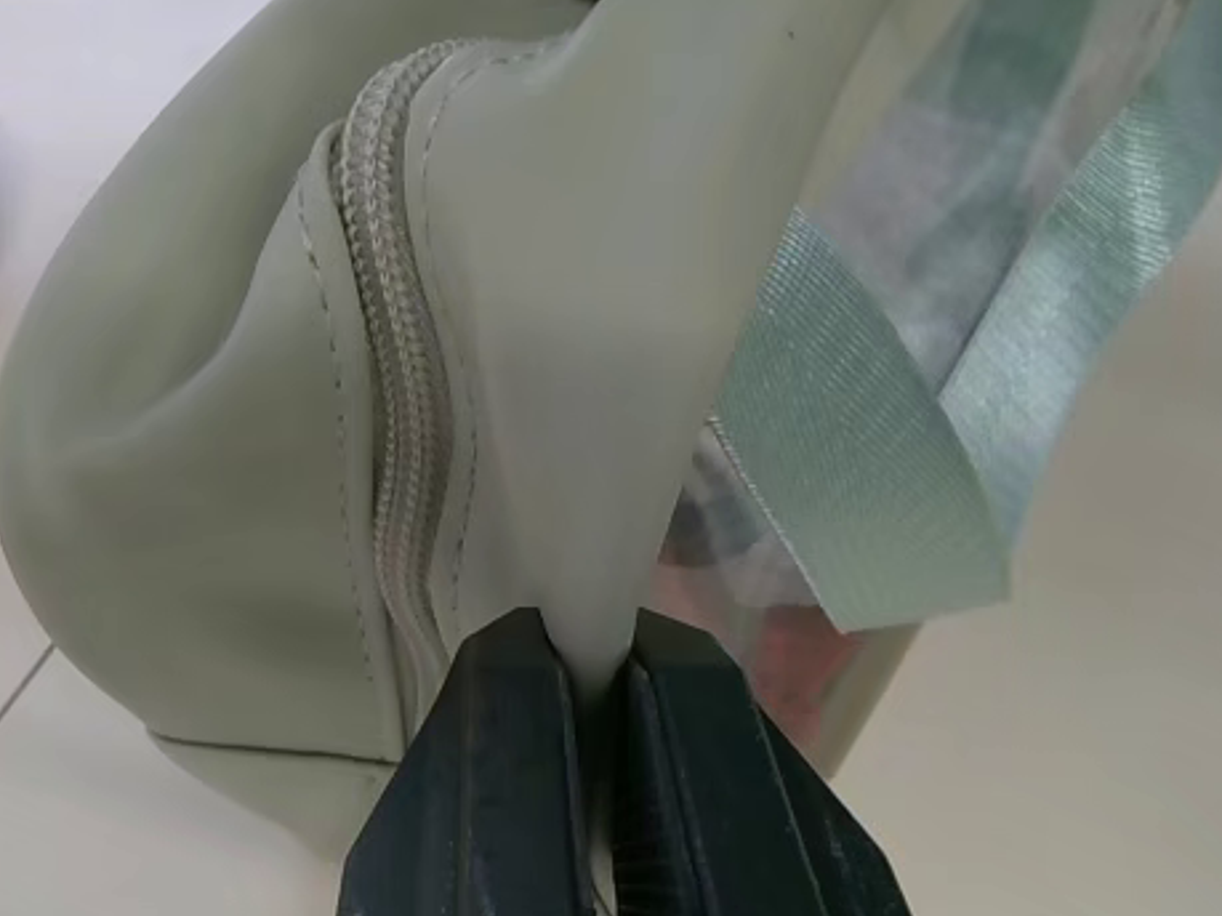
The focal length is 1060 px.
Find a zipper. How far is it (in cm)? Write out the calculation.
Pixel: (411, 384)
Endpoints: (385, 605), (399, 62)
Size in pixels = √((399 − 385)² + (605 − 62)²) = 543 px
True size ≈ 5.3 cm
Depth = focal length × true size / size in pixels = 1060 × 5.3 / 543 = 10.3 cm
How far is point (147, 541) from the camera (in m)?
0.121
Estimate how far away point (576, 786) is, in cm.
6.9
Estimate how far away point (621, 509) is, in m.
0.085
